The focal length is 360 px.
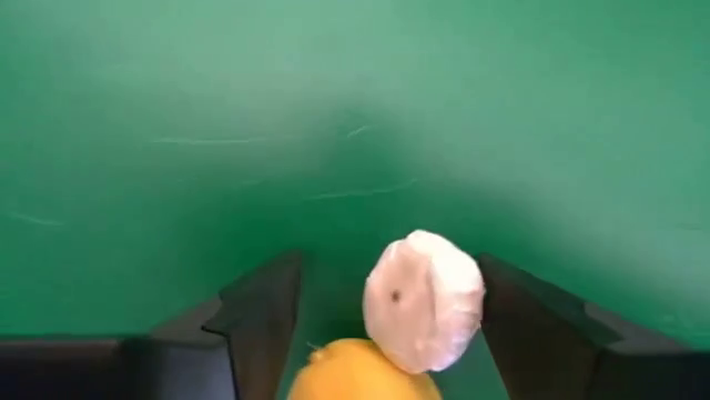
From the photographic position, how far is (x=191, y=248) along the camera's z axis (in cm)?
12.1

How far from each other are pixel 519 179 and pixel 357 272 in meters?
0.063

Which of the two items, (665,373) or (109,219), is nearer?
(665,373)

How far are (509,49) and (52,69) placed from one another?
14.3 centimetres

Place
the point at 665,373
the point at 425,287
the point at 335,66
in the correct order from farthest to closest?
the point at 335,66
the point at 425,287
the point at 665,373

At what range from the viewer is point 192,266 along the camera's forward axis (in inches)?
4.82

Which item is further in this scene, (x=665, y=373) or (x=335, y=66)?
(x=335, y=66)

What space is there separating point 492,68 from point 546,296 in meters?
0.073

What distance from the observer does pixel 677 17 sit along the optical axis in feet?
0.370

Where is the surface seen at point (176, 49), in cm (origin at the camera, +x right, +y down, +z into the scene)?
(-5.6, -4.7, 11.1)

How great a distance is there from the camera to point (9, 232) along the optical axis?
11.9 centimetres

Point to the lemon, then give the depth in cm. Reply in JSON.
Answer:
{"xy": [361, 372], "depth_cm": 9.6}

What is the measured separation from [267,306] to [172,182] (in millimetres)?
66

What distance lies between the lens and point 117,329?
0.125 m

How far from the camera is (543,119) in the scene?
0.384ft

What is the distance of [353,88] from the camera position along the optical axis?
0.374 feet

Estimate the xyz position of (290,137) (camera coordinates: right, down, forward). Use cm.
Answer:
(-2.1, -2.1, 11.6)

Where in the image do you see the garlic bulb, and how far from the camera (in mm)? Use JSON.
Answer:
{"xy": [425, 300], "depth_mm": 92}

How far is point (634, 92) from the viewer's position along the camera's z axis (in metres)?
0.116
